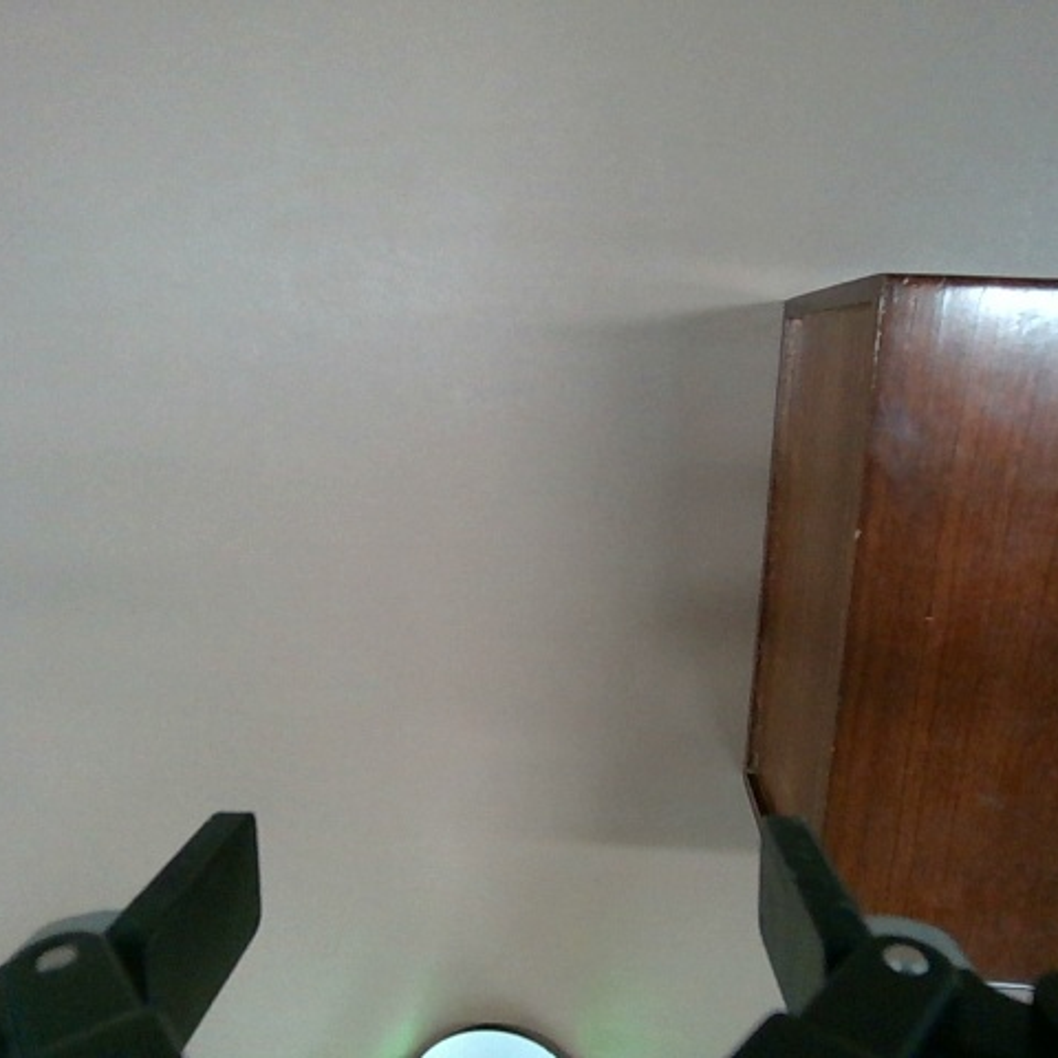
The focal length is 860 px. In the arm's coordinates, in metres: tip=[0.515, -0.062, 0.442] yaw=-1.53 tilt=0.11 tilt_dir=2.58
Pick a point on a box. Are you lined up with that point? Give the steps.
Box: at (1041, 662)
Spot straight below the gripper: (586, 514)
Gap right in the picture ≈ 0.219 m
Gap up in the picture ≈ -0.039 m
Picture right, in the arm's axes = (cos(yaw), sin(yaw)) = (cos(-1.53), sin(-1.53)) = (0.041, -0.999)
Picture up, in the arm's axes = (-sin(yaw), cos(yaw)) = (0.999, 0.041)
Move = gap right × picture right + gap up × picture up = 0.219 × (0.041, -0.999) + (-0.039) × (0.999, 0.041) = (-0.030, -0.220) m
Target = tip + move = (0.515, -0.062) + (-0.030, -0.220) = (0.485, -0.282) m
Length of the move = √((-0.030)² + (-0.220)²) = 0.222 m
Lined up (within 0.02 m)? 0.222 ≥ 0.02, so no
